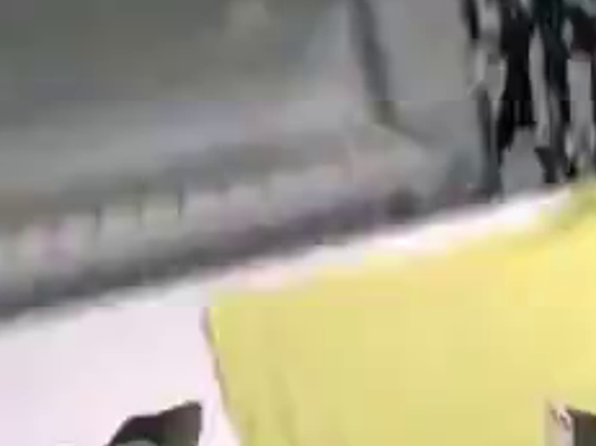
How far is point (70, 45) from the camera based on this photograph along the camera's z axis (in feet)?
4.52

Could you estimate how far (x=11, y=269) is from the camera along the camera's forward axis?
1066 mm

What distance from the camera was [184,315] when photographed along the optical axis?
0.57 metres

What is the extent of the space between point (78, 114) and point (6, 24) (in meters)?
0.18

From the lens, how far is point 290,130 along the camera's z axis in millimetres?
1448

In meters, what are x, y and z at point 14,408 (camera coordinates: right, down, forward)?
(-0.161, 0.106, 0.490)

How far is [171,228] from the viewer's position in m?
1.09

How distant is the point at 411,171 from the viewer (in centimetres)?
112.3

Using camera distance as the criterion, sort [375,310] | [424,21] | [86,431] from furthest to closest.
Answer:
[424,21], [375,310], [86,431]

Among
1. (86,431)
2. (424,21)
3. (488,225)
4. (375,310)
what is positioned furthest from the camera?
(424,21)

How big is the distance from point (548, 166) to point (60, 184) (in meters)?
0.76

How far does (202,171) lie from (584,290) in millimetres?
855

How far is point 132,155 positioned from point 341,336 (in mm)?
1004

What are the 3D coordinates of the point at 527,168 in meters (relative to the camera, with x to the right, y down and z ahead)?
(0.385, -0.091, 1.415)

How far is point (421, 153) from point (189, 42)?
19.29 inches

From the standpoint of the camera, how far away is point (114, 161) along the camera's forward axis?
141.9 cm

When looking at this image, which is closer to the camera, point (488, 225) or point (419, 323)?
point (419, 323)

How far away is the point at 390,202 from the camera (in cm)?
147.8

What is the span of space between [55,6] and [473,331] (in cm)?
109.2

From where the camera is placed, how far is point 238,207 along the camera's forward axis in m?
1.10

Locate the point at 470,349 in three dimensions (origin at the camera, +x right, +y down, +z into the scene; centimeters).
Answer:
(9.1, 6.6, 44.7)

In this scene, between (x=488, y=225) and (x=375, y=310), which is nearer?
(x=375, y=310)

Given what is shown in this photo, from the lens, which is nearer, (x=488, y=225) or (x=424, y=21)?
(x=488, y=225)
